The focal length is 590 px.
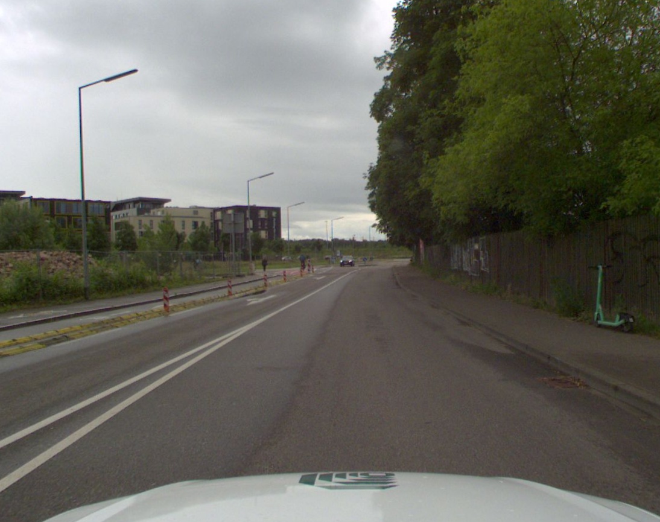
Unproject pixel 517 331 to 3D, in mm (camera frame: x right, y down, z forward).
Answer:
(3527, 1291, 10905)

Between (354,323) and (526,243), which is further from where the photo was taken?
(526,243)

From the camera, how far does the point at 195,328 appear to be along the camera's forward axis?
13361 millimetres

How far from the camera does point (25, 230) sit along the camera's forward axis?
215 feet

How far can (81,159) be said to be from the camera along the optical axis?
75.4 feet

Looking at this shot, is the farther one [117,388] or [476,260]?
[476,260]

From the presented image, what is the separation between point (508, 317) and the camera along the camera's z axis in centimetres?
1321

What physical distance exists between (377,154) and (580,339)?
1946cm

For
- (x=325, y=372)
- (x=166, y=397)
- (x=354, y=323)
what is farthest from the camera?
(x=354, y=323)

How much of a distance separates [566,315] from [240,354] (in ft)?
23.7

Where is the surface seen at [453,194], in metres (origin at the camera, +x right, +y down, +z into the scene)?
(2.71, -1.44, 12.68)

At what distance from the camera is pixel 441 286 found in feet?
83.8

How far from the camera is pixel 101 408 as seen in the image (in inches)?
243

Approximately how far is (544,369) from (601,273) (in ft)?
11.2

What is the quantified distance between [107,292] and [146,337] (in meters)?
15.0

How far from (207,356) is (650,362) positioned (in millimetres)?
6371

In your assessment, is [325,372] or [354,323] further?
[354,323]

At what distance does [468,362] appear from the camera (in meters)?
8.73

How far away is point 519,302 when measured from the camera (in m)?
16.2

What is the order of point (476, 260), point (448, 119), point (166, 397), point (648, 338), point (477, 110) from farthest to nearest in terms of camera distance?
point (476, 260)
point (448, 119)
point (477, 110)
point (648, 338)
point (166, 397)

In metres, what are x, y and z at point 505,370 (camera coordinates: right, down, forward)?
(2.44, 1.49, 8.08)

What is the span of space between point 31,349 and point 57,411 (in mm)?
5387

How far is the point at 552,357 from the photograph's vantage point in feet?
27.2
